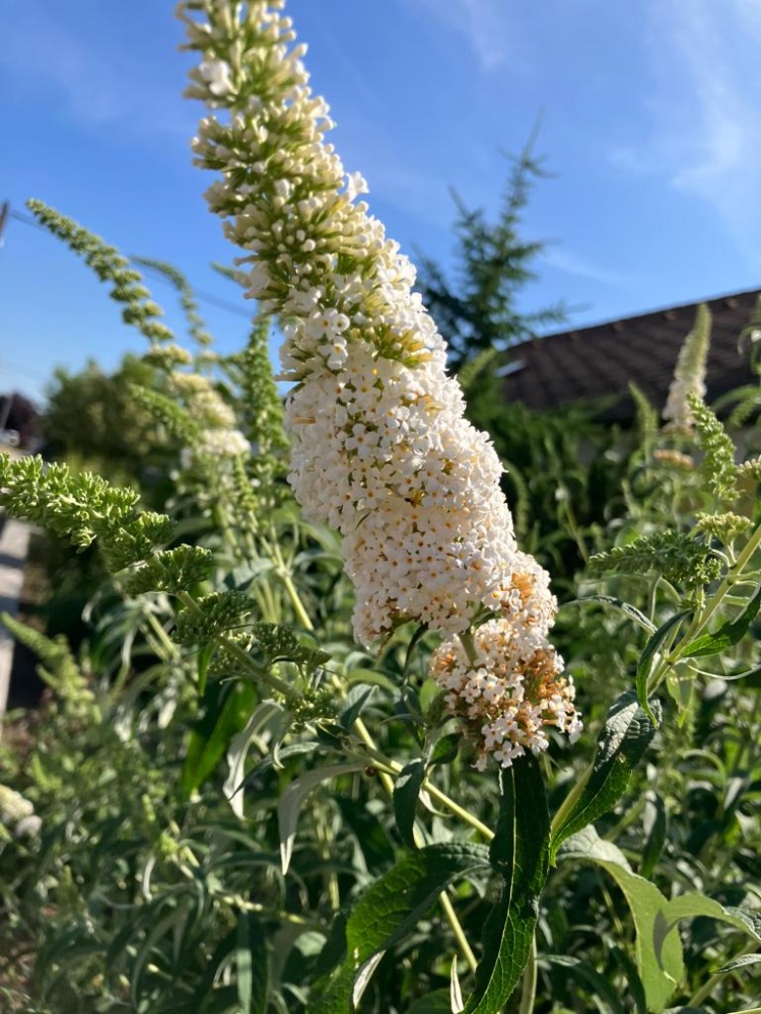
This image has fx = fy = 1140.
camera to the green flower stem at [443, 895] distance pls
Report lengths in centimeters. 51.0
Where along the depth axis is the green leaf at [609, 766], counting from the camera (centimeters)? 43.6
In this photo, does the thick green stem at [571, 799] lie less than 80 cm from the point the shot was taken from? Yep.
How far away does the white flower panicle at [506, 692] sit from the point where this was shot (centimeters)? 46.0
Give me the range from the camera to the point at [302, 229]. Report lengths in centimeters. 43.3
Compute the norm of the vector from the green flower stem at [443, 895] to the thick green stem at [571, 799]. Report lengths in centimeters. 8.2
Depth to the point at [356, 445], please. Report lengths in centimeters. 43.5
Guess how far the point at [393, 344] is from the lens. Report lengths in centimeters. 44.7
